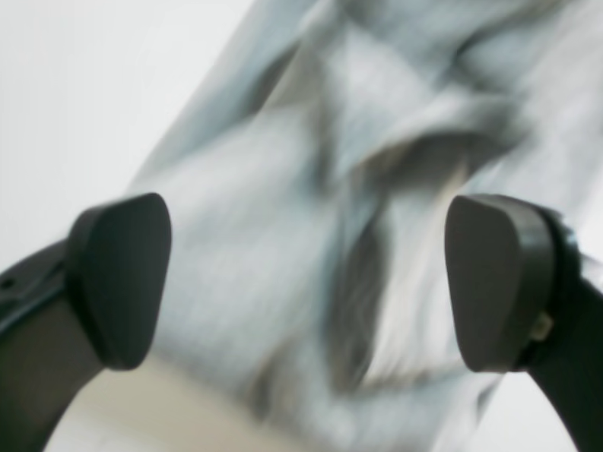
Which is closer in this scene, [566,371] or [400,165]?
[566,371]

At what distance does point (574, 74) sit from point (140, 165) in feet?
0.834

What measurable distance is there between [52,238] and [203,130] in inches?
3.29

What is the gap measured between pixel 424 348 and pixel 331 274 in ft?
0.203

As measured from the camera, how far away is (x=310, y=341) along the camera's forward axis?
19.8cm

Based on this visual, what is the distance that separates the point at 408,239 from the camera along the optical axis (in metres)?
0.213

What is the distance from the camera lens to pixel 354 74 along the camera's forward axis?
22.0cm

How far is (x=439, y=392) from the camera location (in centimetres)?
20.6

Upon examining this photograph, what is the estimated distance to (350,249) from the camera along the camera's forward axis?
207 mm

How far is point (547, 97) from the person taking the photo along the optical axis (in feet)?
0.792

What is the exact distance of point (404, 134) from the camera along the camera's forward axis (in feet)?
0.724

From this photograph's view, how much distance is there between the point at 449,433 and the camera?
204 mm

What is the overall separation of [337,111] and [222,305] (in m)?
0.113

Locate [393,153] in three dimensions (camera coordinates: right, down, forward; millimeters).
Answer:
(49, -38, 218)

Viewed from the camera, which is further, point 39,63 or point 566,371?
point 39,63

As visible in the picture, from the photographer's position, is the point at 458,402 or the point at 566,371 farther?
the point at 458,402

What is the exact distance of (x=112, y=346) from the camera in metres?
0.082

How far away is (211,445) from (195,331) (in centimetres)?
5.3

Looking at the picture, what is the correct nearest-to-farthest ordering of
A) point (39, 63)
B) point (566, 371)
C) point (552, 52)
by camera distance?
point (566, 371), point (39, 63), point (552, 52)

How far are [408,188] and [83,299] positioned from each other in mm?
174

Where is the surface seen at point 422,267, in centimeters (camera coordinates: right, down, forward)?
(6.3, 2.1, 21.2)

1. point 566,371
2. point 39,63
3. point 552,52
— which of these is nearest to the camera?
point 566,371

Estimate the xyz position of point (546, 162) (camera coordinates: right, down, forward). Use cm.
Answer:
(14.3, -3.7, 23.6)
